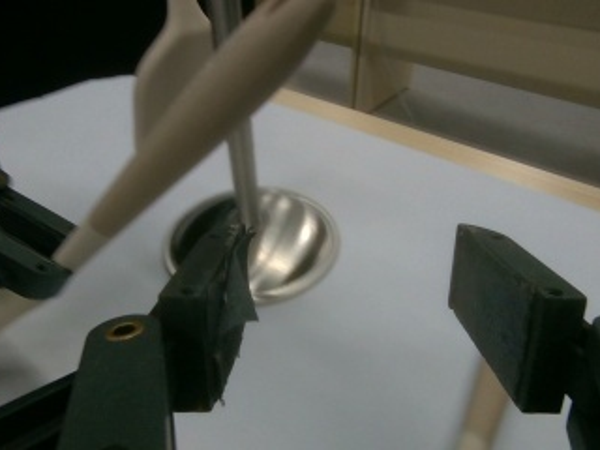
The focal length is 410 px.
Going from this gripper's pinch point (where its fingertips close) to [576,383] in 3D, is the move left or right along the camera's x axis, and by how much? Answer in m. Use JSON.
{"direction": "right", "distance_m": 0.034}

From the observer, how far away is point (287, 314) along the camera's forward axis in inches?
11.65

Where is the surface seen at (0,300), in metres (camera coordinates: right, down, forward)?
(-0.144, 0.037, 0.200)

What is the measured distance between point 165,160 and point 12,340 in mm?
236

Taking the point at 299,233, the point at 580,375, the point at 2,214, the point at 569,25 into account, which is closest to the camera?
the point at 580,375

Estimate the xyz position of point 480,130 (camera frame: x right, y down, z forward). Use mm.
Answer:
(902, -472, 1996)

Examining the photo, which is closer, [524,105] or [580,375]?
[580,375]

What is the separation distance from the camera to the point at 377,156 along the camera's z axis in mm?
464

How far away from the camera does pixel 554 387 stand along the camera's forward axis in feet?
0.23

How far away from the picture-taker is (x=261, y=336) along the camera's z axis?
282 mm

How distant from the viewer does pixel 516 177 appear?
472mm

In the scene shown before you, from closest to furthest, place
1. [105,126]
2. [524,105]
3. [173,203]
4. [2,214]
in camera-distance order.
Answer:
[2,214] < [173,203] < [105,126] < [524,105]

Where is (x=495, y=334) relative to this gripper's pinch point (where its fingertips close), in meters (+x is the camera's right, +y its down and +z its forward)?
(0.027, 0.015, -0.032)

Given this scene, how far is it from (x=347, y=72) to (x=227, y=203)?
2.23 metres

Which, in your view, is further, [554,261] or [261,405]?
[554,261]

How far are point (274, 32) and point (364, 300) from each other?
24.0 cm

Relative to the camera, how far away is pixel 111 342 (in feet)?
0.21

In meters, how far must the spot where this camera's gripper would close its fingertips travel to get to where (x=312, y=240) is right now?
0.24

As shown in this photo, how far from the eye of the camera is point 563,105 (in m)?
2.22

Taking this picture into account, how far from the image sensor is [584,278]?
32.1 cm

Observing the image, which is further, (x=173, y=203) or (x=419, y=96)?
(x=419, y=96)

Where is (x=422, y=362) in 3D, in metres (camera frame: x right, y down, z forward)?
(0.081, 0.091, 0.265)

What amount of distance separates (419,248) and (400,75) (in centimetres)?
205.4

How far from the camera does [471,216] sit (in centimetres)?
38.1

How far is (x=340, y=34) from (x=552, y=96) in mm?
886

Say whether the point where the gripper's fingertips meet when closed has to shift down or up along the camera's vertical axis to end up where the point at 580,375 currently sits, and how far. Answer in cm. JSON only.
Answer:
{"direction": "down", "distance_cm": 1.9}

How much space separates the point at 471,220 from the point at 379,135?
0.700ft
